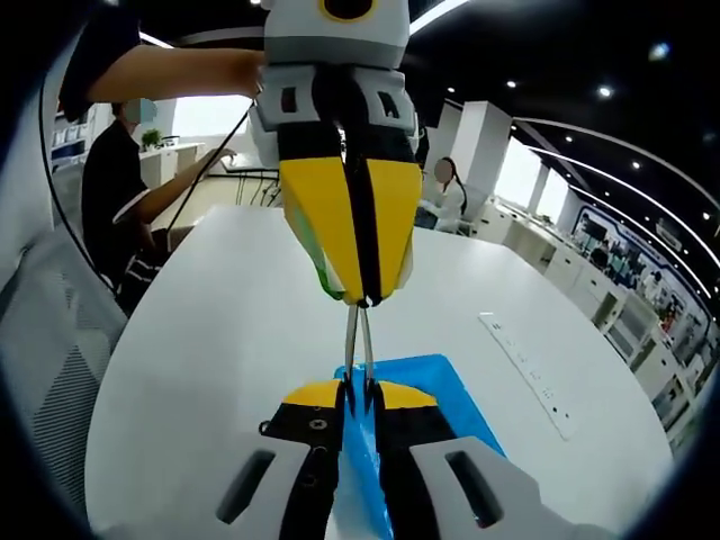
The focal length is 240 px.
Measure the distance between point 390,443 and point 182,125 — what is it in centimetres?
513.1

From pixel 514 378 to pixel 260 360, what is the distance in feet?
1.174

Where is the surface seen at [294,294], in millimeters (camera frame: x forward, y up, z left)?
(348, -28, 101)

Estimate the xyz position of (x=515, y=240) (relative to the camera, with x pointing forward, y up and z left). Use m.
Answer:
(2.628, 0.466, -2.024)

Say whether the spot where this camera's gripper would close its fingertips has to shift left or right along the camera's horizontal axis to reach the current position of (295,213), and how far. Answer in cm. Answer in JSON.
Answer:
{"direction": "left", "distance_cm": 2.6}

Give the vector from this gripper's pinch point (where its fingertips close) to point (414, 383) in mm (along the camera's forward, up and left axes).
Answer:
(120, -59, -56)

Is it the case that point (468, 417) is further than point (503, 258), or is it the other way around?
point (503, 258)

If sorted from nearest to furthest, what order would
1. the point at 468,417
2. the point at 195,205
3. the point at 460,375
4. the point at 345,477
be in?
the point at 345,477
the point at 468,417
the point at 460,375
the point at 195,205

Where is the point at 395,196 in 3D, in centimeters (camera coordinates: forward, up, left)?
(7.8, 2.7, -1.2)

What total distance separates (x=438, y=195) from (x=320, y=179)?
2.364m

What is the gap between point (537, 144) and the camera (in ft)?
11.868

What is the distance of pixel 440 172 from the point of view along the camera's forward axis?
2031 millimetres

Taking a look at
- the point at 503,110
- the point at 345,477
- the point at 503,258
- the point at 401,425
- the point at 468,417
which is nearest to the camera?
the point at 401,425

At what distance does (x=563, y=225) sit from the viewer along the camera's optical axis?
4.218m

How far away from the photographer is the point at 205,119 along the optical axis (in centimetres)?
290.8

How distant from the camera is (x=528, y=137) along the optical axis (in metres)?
3.550

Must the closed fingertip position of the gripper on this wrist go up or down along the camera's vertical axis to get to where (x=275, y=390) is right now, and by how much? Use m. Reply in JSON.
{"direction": "down", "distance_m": 0.054}

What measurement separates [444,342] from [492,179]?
14.584 ft

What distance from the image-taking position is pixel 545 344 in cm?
37.7

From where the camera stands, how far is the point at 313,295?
1.170 ft

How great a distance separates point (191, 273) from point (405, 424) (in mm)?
386

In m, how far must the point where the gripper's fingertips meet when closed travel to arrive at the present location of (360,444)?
0.074

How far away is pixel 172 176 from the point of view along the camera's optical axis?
7.908 ft

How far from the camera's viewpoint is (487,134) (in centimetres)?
313.1

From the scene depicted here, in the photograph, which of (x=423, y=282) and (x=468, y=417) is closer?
(x=468, y=417)

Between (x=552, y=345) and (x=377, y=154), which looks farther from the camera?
(x=552, y=345)

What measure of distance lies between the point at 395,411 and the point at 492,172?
15.208ft
